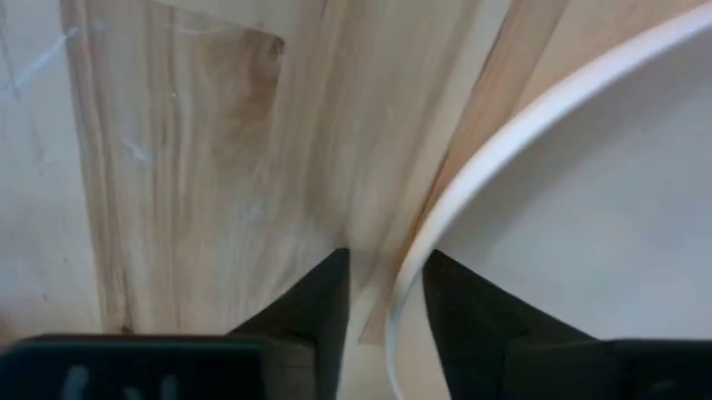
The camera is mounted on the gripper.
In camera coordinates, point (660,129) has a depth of 0.087 metres.
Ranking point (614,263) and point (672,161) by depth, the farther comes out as point (614,263).
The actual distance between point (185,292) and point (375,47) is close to 0.095 metres.
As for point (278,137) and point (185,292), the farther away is point (185,292).
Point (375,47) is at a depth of 0.079 metres.
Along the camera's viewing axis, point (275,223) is 0.104 metres out.
